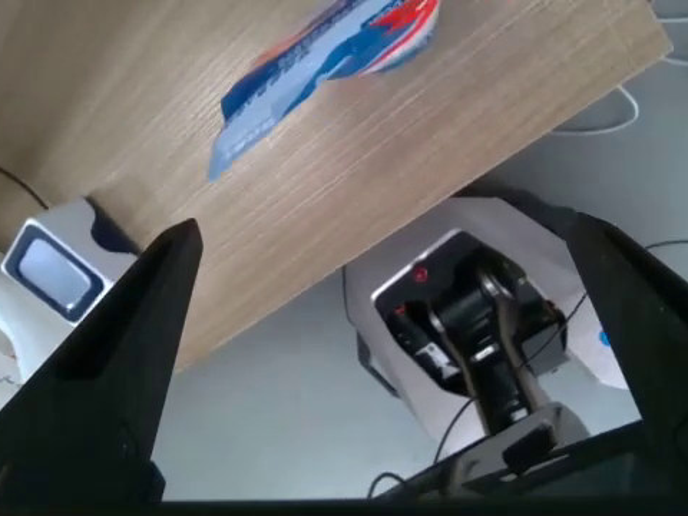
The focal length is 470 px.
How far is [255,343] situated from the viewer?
1429 millimetres

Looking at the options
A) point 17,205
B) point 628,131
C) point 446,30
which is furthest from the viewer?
point 628,131

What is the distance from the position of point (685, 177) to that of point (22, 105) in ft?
3.667

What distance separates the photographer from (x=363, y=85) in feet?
1.211

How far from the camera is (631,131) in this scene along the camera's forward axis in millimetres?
941

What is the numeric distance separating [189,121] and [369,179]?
0.177 m

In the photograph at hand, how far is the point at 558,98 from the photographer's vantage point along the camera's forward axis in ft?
1.081

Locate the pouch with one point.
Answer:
[318,65]

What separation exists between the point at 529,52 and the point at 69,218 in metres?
0.443

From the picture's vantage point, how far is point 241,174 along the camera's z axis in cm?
43.1

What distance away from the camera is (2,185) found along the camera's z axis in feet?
1.759

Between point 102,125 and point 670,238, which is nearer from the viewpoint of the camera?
point 102,125

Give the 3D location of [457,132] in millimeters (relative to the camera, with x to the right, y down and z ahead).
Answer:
(88, -97, 359)

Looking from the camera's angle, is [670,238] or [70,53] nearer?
[70,53]

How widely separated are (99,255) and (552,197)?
93.2 centimetres

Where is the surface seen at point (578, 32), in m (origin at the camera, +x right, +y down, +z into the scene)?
(0.160, -0.155, 0.314)

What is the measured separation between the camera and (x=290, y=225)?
433mm

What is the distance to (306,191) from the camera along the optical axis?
41.6 centimetres
